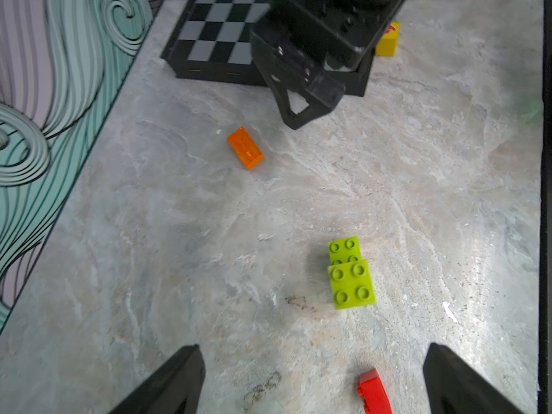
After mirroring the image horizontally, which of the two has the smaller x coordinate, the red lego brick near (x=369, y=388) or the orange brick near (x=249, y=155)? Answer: the red lego brick
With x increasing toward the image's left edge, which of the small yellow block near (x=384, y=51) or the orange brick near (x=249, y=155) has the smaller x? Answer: the small yellow block
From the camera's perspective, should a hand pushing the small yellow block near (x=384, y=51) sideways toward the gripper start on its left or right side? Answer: right
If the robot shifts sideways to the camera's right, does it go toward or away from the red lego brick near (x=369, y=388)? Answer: toward
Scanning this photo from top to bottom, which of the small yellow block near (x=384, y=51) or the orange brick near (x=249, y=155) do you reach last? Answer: the orange brick
